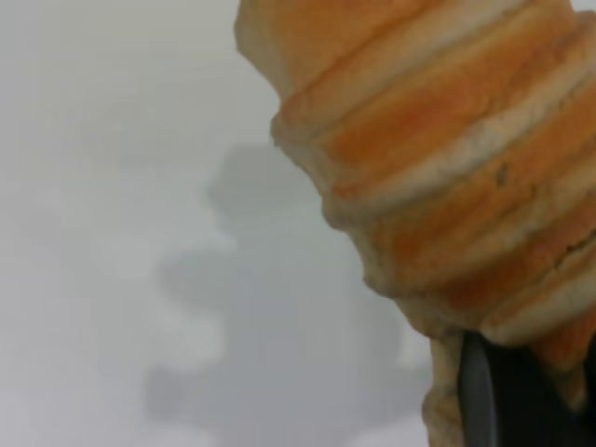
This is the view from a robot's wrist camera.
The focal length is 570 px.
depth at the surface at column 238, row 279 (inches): 12.5
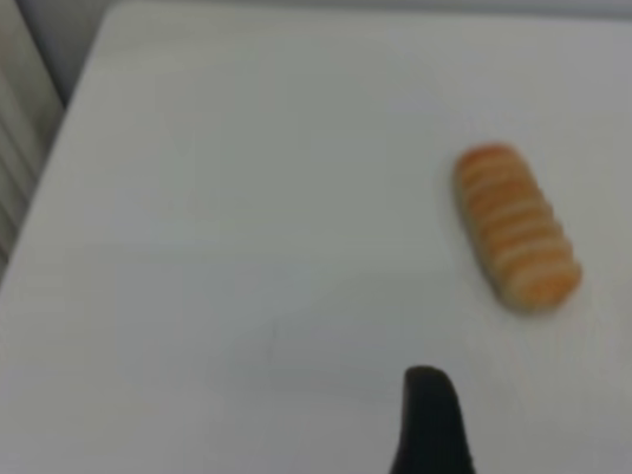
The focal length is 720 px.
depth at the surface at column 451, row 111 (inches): 26.1
